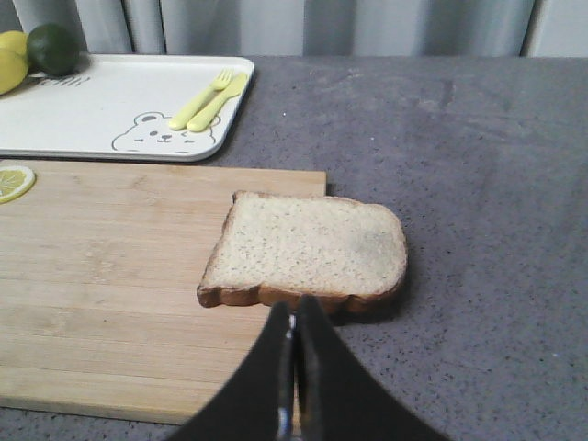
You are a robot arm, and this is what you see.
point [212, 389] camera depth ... 25.9 centimeters
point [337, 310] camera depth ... 29.4 centimeters
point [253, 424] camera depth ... 6.4 centimeters
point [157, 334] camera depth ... 28.8 centimeters
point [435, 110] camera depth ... 54.3 centimeters
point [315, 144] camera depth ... 49.1 centimeters
